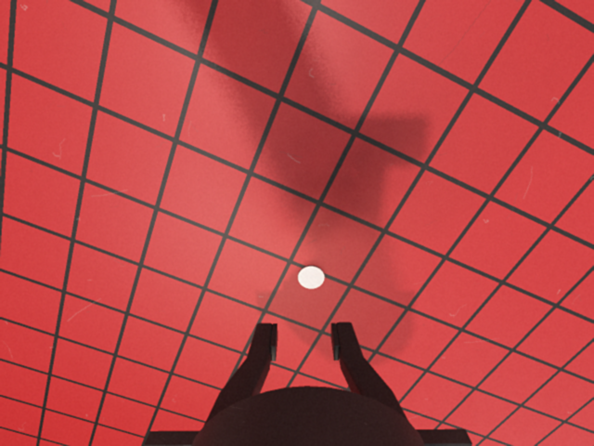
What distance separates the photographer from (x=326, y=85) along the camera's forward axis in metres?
0.186

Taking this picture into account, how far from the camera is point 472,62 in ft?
0.588

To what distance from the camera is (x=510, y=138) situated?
195 mm

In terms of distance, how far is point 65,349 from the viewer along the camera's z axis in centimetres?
27.7

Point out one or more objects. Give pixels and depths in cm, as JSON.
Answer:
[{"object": "coin", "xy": [311, 276], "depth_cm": 23.7}]

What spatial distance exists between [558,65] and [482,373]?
238mm

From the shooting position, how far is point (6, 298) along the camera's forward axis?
0.256m

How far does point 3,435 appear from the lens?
0.328 m

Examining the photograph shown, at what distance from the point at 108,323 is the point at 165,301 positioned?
5.7 cm

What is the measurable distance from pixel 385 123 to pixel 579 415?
33.1 centimetres

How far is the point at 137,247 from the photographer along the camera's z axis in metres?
0.233

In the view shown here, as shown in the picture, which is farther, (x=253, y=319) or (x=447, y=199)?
(x=253, y=319)

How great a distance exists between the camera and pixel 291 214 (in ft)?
0.720

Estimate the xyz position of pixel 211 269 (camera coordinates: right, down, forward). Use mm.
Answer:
(-65, 35, 240)

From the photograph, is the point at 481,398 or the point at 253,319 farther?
the point at 481,398

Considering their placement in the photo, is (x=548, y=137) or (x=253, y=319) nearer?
(x=548, y=137)

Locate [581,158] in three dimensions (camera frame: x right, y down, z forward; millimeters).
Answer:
(178, -40, 199)

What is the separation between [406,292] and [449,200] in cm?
7.7
